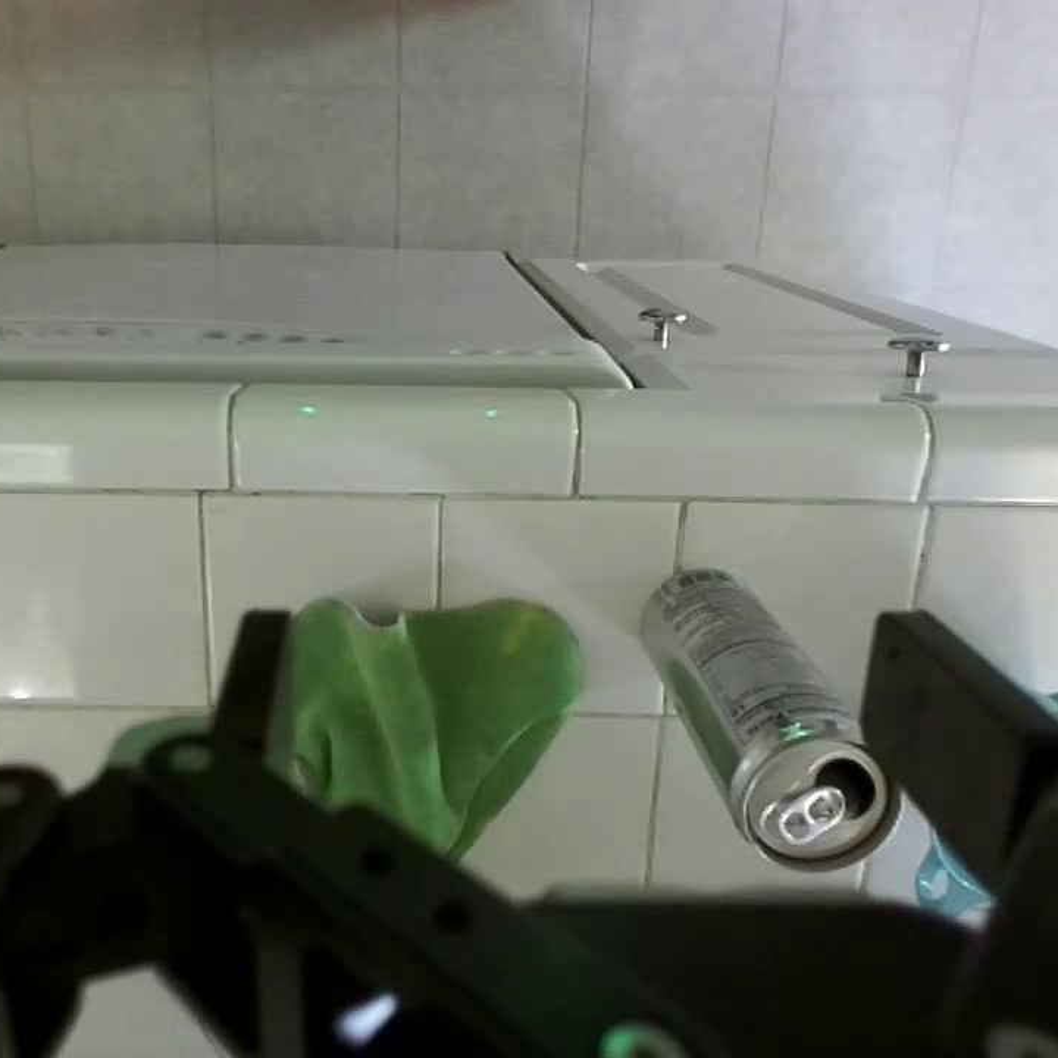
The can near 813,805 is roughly 5 centimetres across.
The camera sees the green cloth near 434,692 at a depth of 50 centimetres.
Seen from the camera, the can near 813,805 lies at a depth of 36 centimetres.
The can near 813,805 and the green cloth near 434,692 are 19 centimetres apart.
